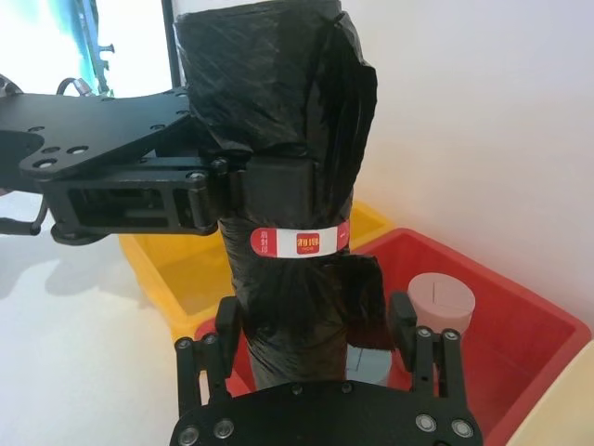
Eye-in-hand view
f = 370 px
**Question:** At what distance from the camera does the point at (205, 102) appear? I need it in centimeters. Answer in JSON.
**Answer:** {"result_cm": 10.8}

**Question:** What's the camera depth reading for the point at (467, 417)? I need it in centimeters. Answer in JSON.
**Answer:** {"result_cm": 9.9}

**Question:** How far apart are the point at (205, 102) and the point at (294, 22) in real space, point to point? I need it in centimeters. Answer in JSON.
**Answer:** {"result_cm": 3.4}

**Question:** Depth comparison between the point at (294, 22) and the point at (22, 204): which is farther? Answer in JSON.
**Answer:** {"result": "point at (22, 204)"}

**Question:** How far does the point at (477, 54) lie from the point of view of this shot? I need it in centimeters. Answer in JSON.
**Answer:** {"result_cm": 32.3}

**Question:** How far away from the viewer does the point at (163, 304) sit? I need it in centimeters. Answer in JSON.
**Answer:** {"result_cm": 28.3}

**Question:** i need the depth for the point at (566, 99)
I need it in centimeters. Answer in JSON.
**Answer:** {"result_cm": 28.2}

